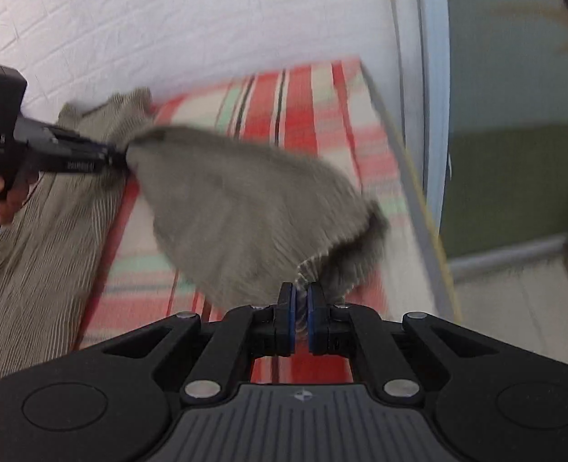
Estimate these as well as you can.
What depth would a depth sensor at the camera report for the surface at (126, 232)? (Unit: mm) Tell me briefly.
About 258 millimetres from the camera.
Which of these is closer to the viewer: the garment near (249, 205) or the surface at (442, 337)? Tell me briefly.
The surface at (442, 337).
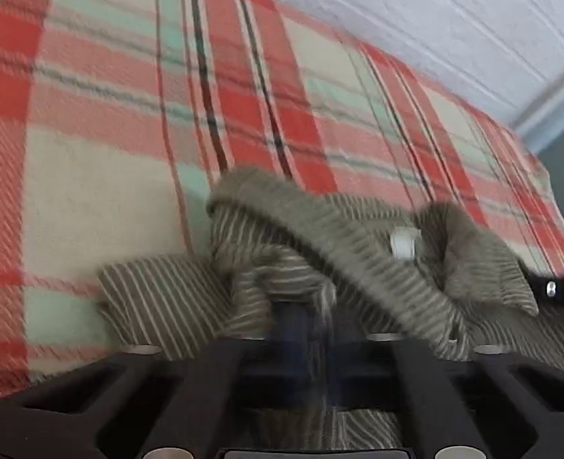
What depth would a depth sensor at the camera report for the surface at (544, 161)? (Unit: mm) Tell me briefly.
About 912 millimetres from the camera.
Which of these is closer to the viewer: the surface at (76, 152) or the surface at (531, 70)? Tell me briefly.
The surface at (76, 152).
